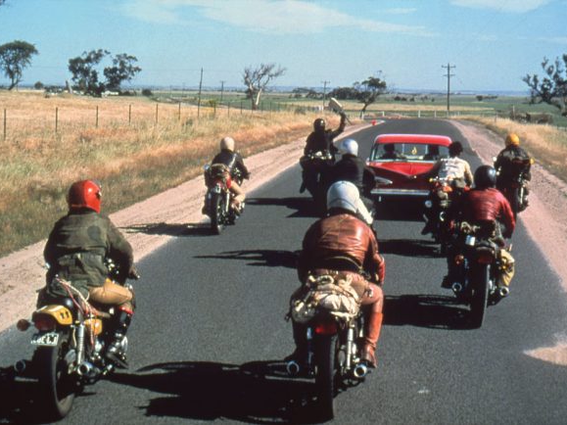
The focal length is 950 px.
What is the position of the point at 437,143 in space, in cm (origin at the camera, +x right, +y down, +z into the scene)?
(291, -131, 1793)

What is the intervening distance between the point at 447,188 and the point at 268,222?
13.6ft

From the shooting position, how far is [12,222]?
15.3 meters

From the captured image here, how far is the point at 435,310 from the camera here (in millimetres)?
9762

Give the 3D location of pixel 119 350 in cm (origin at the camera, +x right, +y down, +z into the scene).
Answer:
(-121, 102, 699)

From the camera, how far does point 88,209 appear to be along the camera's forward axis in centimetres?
689

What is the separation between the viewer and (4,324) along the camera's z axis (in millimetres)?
8917

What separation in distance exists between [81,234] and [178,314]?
2752mm

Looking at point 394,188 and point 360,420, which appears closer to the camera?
point 360,420

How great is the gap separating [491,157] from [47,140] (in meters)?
16.4

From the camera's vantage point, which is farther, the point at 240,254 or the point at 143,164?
the point at 143,164

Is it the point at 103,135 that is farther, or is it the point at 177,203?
the point at 103,135

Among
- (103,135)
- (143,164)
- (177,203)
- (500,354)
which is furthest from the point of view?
(103,135)

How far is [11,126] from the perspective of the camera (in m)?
45.4

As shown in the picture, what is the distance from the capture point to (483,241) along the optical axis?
30.4ft

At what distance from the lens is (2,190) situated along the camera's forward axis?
63.5 feet

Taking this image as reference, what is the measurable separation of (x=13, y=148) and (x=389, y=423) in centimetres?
2748

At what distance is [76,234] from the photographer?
22.1 feet

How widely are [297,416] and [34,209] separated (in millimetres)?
11623

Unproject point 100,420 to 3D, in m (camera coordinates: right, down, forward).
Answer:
(-1.21, 1.38, 6.26)

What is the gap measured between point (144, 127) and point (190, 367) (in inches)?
1406

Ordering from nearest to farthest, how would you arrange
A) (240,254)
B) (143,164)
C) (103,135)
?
(240,254), (143,164), (103,135)

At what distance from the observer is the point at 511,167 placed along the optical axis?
1497cm
